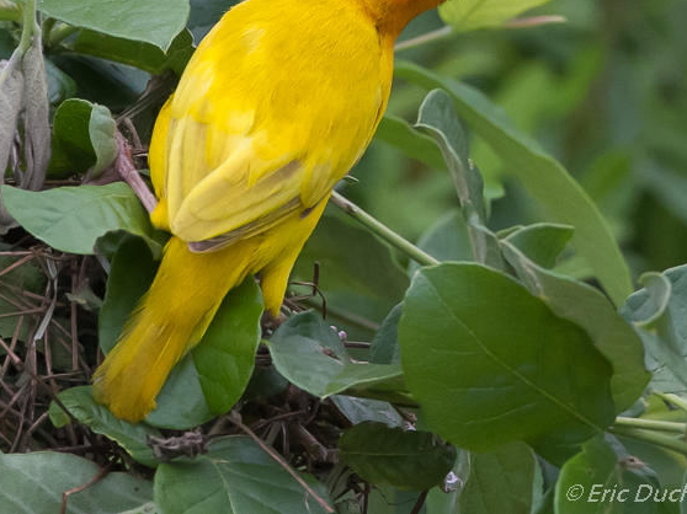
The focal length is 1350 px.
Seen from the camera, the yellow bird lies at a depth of 311 mm.
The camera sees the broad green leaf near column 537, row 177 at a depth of 318 mm.
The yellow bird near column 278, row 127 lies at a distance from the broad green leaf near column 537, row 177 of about 62 mm.
